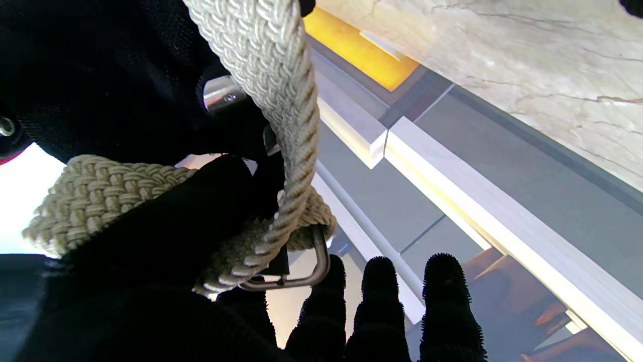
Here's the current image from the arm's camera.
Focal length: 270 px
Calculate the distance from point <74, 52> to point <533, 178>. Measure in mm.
approx. 439 mm
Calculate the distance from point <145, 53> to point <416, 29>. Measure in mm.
approx. 349 mm
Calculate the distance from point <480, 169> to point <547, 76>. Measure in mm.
approx. 157 mm
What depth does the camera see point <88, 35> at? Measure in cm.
approx. 10.5 cm
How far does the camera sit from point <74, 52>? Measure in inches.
approx. 4.2 in
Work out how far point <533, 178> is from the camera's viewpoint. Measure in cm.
approx. 34.1 cm
